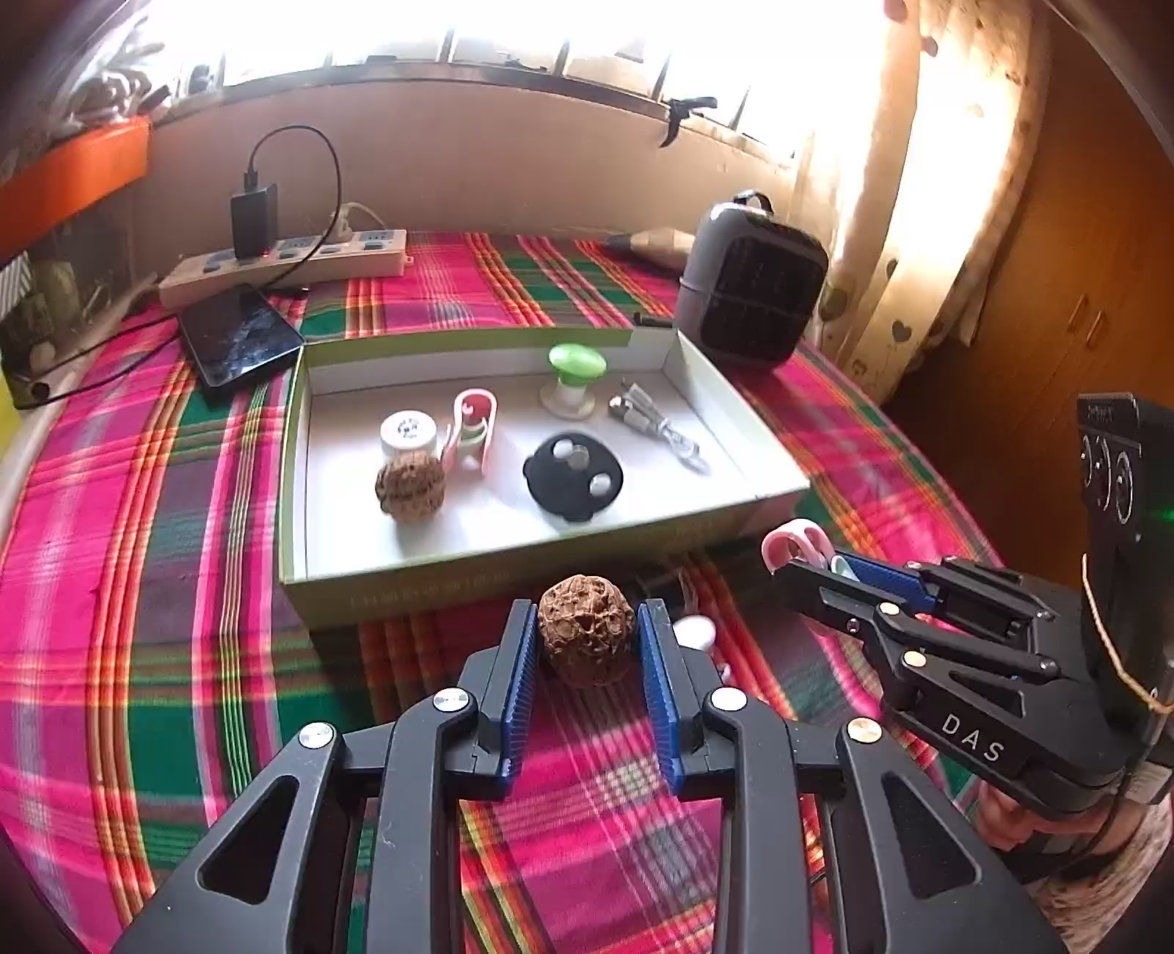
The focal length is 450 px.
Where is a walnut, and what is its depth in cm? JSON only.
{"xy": [585, 617], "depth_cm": 10.8}
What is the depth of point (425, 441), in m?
0.193
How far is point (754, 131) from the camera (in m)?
0.493
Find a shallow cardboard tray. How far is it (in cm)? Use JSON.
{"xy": [328, 415], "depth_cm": 21.3}
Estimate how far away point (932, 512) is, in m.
0.307
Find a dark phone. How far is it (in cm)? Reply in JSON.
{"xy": [238, 343], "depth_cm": 22.6}
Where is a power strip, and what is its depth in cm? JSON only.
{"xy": [376, 253], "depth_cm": 32.3}
